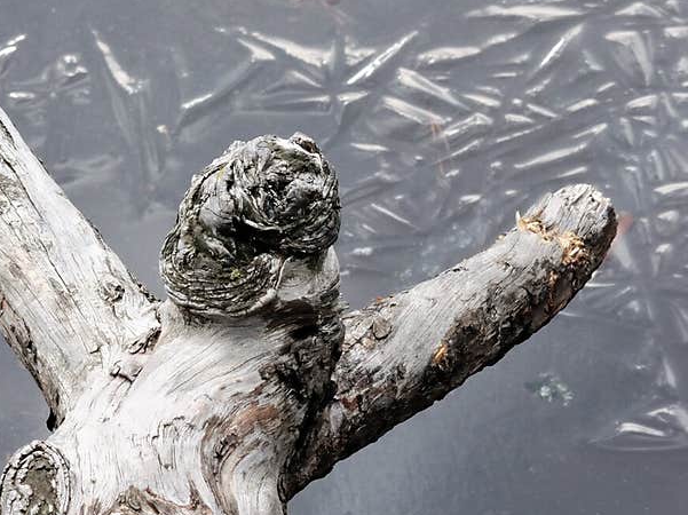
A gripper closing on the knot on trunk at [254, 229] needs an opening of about 0.10 m.
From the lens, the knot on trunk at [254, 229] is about 1.12 m away.
